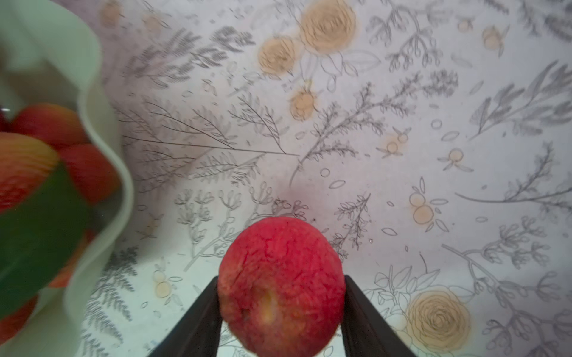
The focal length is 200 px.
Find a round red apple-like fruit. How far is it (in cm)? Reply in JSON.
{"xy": [281, 274], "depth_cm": 7.6}
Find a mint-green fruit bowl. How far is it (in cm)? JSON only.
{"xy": [50, 51], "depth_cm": 12.0}
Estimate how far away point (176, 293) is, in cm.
15.1
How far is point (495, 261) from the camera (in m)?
0.127
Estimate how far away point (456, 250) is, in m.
0.130
